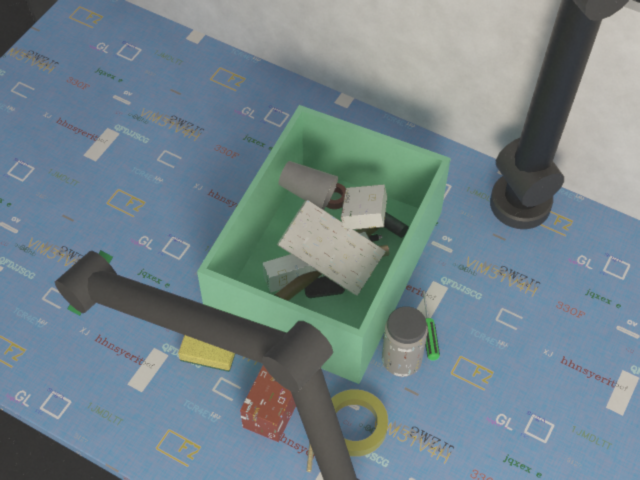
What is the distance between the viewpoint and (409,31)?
6.352 feet

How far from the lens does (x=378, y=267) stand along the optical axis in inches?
76.32

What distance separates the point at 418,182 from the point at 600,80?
37.6 centimetres

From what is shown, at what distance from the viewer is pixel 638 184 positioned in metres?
1.931

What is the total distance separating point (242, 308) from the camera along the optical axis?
177.3cm

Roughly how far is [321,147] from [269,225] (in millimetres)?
179

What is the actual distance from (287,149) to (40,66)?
0.640 metres

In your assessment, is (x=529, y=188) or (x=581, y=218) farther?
(x=581, y=218)

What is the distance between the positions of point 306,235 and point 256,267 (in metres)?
0.154

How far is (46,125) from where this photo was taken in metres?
2.129

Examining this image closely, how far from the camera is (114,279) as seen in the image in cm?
137.3

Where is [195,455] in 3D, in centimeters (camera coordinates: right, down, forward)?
(-20.7, 35.9, 173.7)

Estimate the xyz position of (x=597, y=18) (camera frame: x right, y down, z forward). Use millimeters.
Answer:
(412, -329, 1548)

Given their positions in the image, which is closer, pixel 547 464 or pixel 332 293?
pixel 547 464

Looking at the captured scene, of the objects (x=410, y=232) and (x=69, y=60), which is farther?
(x=69, y=60)

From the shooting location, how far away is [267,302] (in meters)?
1.715

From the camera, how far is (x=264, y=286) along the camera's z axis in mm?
1915
